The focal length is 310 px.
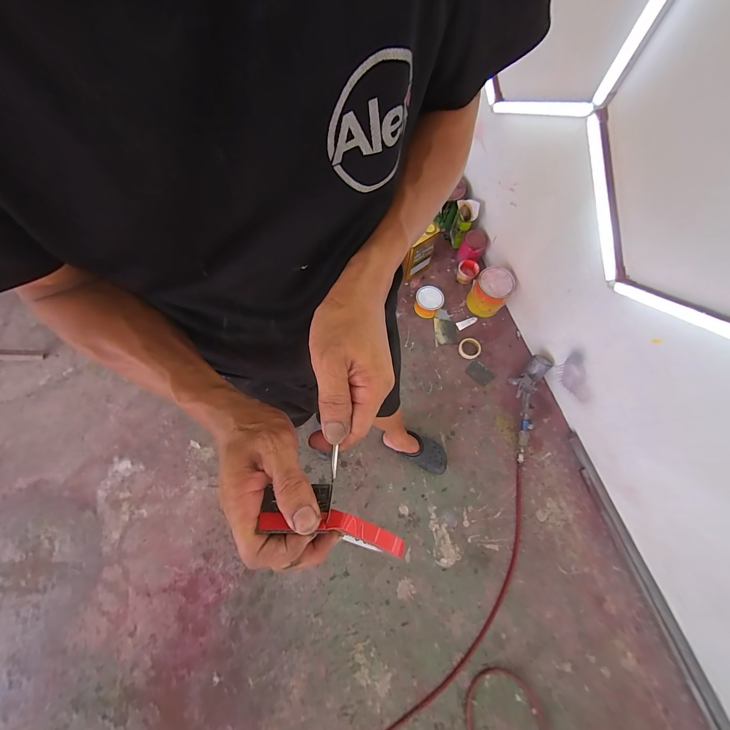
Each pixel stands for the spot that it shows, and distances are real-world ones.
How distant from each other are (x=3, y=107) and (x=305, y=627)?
54.63 inches

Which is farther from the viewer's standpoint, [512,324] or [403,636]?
[512,324]

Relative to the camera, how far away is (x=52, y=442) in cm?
129.2

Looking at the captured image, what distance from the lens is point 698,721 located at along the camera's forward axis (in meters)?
1.039

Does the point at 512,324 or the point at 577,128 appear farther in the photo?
the point at 512,324

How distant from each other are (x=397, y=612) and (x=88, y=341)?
4.117 ft

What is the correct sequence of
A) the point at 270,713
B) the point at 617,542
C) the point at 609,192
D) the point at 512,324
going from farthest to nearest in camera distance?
the point at 512,324
the point at 617,542
the point at 270,713
the point at 609,192

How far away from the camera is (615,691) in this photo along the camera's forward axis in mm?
1055

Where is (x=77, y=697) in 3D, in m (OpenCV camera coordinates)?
(-0.940, 1.086, 1.030)

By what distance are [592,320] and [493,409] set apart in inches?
19.39

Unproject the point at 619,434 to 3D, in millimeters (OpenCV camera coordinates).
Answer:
(866, 236, 1071)

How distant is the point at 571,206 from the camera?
40.56 inches

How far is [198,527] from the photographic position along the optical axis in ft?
3.826

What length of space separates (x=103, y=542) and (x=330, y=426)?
145.3 centimetres

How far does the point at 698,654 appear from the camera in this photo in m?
1.041

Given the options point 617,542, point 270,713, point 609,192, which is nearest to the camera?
point 609,192

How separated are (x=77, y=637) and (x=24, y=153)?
63.90 inches

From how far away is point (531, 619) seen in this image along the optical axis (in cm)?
110.6

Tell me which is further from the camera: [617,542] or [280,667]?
[617,542]

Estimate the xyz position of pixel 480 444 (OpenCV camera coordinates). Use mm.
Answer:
(472, 328, 1294)

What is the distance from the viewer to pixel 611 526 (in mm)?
1196

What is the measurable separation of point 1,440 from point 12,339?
47.4cm

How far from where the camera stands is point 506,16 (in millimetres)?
240
